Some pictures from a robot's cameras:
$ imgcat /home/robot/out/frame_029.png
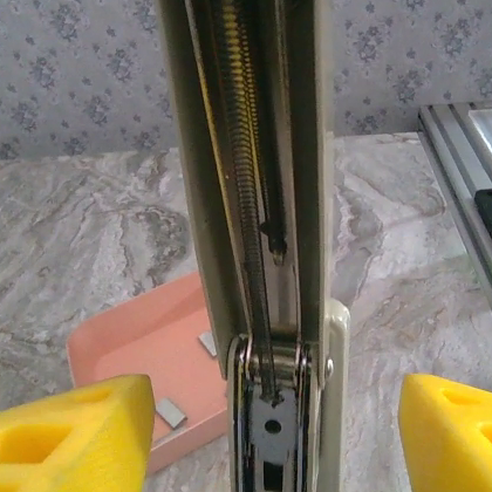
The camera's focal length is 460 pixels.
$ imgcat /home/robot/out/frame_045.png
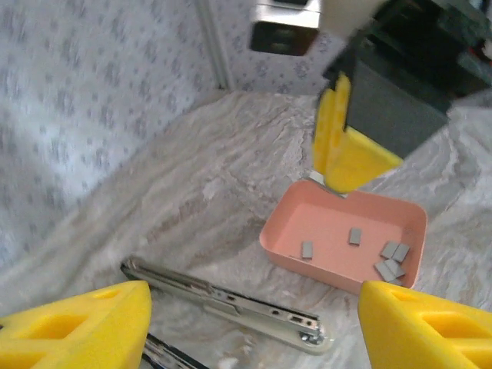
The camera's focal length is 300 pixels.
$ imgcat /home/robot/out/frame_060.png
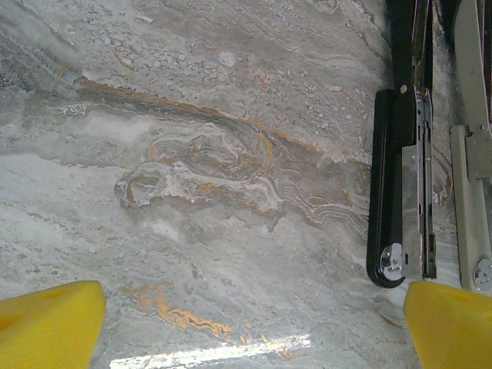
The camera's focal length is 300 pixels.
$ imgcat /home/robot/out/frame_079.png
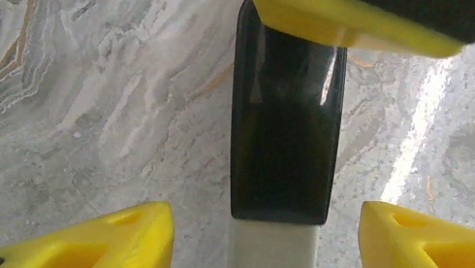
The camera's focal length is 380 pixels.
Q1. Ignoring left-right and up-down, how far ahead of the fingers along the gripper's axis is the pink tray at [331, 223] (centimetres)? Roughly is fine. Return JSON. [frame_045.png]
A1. {"answer_cm": 30}

